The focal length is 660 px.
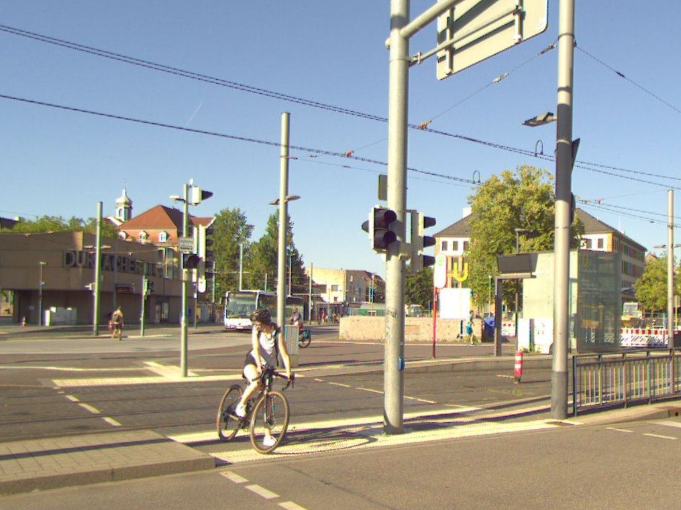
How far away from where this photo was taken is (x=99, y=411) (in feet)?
34.9

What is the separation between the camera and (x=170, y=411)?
10.7 meters

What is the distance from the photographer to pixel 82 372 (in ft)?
51.4

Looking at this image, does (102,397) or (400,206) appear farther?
(102,397)

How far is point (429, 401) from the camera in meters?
12.2

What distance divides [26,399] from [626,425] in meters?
9.99

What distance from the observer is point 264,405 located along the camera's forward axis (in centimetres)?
809

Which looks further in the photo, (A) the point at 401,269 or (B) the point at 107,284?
(B) the point at 107,284

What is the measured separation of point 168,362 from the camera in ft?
60.1

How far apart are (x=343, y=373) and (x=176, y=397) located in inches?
241

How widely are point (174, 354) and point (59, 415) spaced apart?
10159mm

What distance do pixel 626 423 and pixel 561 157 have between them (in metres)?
4.12

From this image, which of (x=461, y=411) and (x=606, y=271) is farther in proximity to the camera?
(x=606, y=271)

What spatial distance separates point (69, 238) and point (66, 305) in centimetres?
563

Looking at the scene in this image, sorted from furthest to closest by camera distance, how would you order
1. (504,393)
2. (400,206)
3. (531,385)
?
(531,385) > (504,393) > (400,206)

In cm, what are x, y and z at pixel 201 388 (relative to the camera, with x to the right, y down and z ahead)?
(-288, 268, 1382)

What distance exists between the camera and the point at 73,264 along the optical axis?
56.5 metres

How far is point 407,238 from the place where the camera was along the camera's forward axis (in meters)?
9.20

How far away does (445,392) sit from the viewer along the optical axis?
13.6 metres

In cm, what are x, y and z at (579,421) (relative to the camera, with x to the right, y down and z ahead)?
(359, 240, 957)

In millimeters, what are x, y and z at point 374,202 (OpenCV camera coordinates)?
(480, -681, 9062)

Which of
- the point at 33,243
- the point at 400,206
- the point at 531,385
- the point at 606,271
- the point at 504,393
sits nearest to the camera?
the point at 400,206

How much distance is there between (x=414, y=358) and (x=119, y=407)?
10617mm
